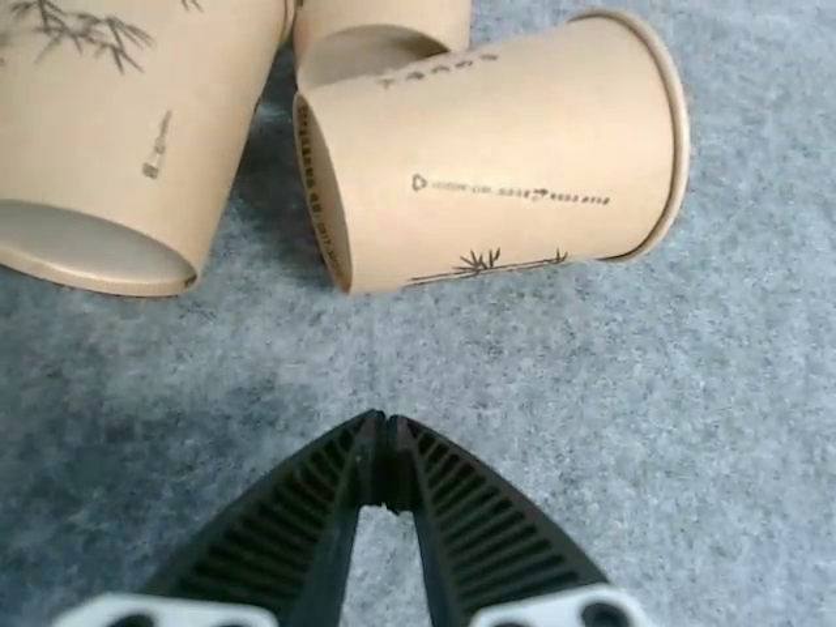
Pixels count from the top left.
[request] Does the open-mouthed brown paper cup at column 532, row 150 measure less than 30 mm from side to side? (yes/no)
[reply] no
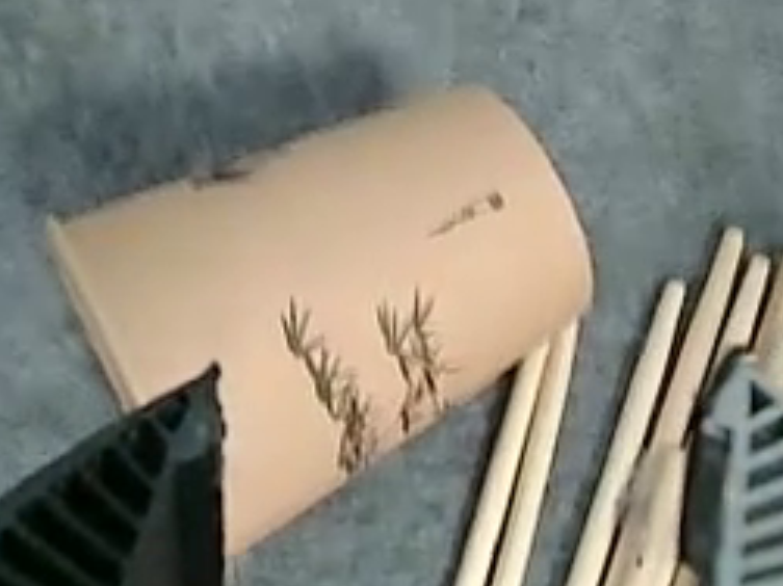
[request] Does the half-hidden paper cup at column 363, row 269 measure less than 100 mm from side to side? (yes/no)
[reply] yes
